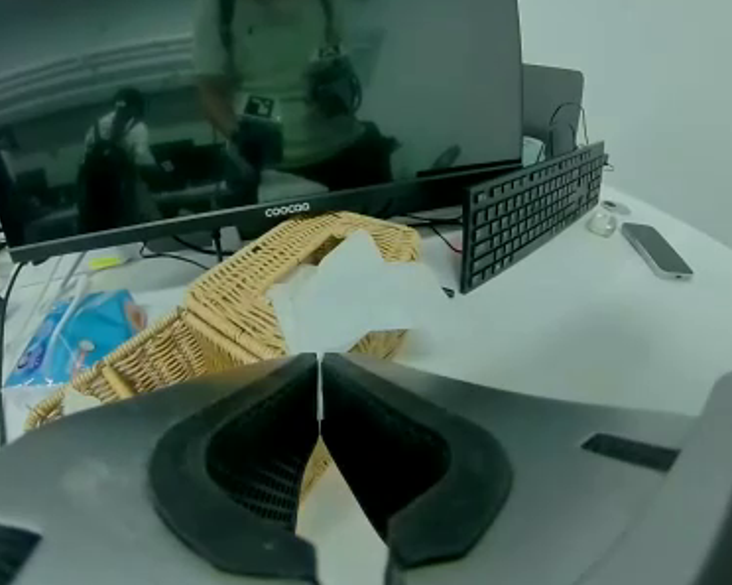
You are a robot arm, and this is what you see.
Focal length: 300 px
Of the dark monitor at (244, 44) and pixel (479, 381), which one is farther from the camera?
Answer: pixel (479, 381)
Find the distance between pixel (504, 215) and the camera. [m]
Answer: 0.329
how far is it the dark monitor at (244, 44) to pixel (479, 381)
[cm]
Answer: 35.9
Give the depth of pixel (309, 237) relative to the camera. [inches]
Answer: 10.2
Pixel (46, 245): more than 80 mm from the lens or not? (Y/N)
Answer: Y
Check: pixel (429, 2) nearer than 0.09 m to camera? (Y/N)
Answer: N
